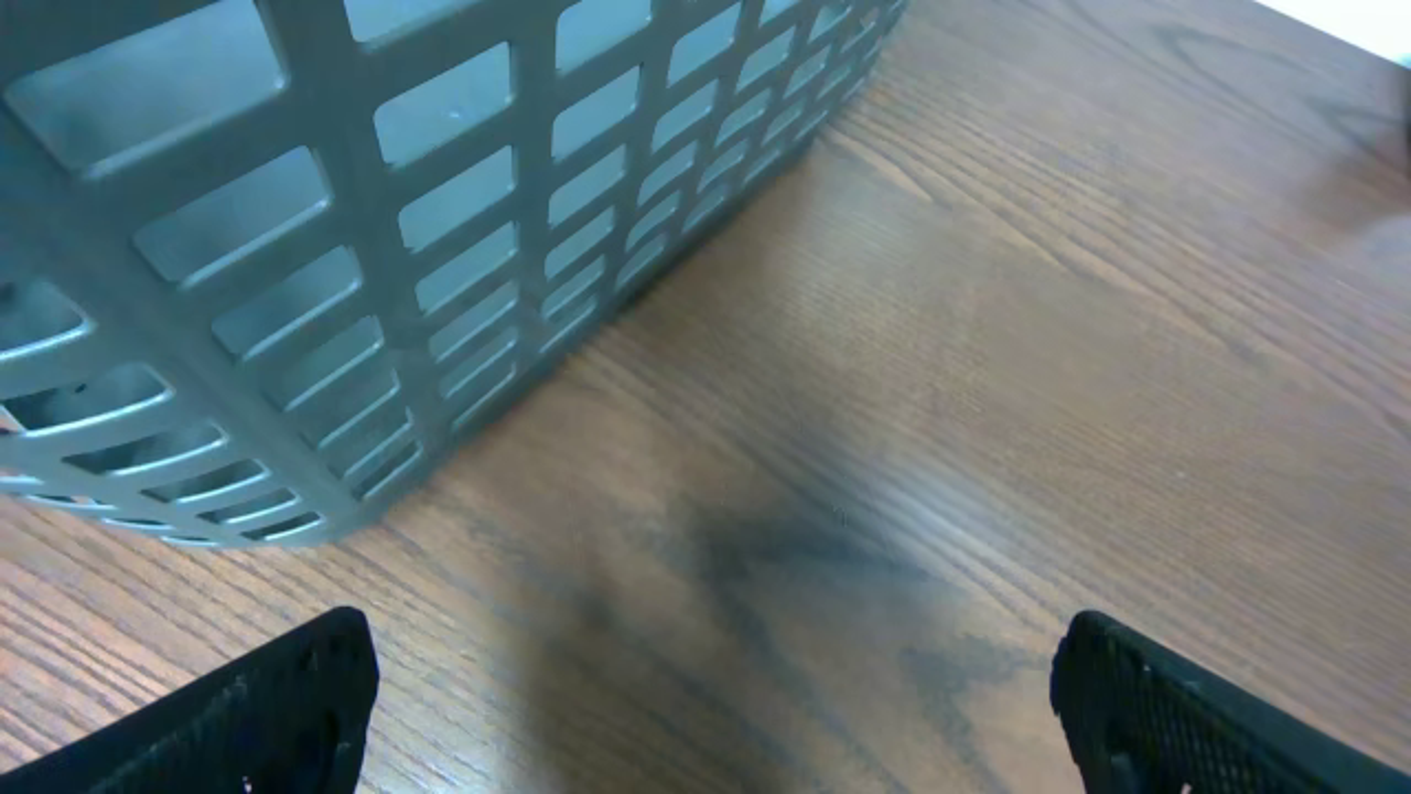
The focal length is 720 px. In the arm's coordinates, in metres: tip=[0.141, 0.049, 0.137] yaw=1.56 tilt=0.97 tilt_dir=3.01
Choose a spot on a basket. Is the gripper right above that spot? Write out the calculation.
Basket: at (444, 221)
Spot straight below the gripper: (623, 734)
Offset right in the image ≈ -0.051 m
Offset up in the image ≈ 0.081 m
Image right, in the arm's axes = (cos(yaw), sin(yaw)) = (cos(1.56), sin(1.56)) = (0.011, 1.000)
Image up, in the arm's axes = (-sin(yaw), cos(yaw)) = (-1.000, 0.011)
Move = offset right × image right + offset up × image up = -0.051 × (0.011, 1.000) + 0.081 × (-1.000, 0.011) = (-0.082, -0.050) m
Target = tip + move = (0.141, 0.049) + (-0.082, -0.050) = (0.059, -0.001) m
Length of the move = √((-0.082)² + (-0.050)²) = 0.096 m
Lined up (within 0.02 m)? 0.096 ≥ 0.02, so no
